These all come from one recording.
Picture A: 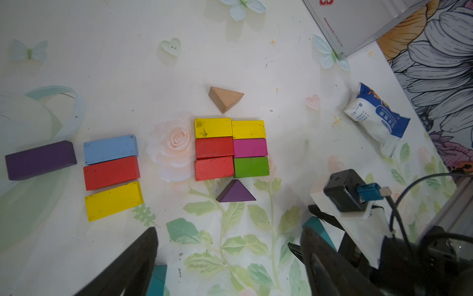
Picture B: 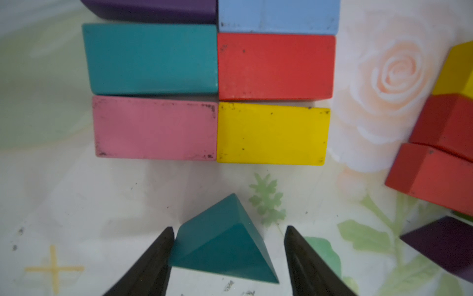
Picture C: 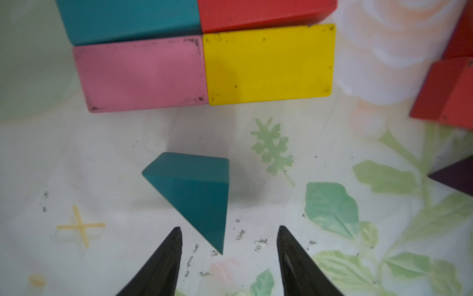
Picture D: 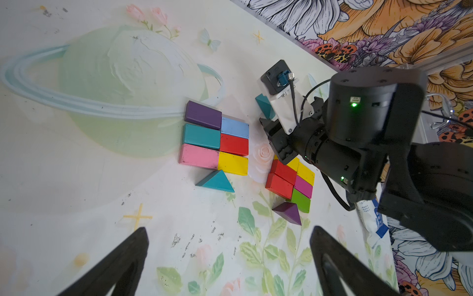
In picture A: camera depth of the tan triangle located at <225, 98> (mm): 272
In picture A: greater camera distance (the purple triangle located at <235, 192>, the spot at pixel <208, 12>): spot at pixel <208, 12>
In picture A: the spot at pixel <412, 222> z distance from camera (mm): 362
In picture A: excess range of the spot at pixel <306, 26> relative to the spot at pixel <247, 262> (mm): 136
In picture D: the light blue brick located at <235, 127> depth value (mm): 303
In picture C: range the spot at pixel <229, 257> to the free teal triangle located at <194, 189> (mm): 74
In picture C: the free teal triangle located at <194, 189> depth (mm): 81
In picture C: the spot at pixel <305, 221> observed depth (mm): 116
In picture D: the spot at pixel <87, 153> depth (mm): 201
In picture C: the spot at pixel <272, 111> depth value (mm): 98
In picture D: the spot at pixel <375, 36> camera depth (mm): 510
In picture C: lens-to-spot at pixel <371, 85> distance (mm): 95
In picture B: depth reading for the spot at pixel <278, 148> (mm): 90
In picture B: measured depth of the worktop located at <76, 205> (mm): 99
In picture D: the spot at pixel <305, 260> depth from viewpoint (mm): 353
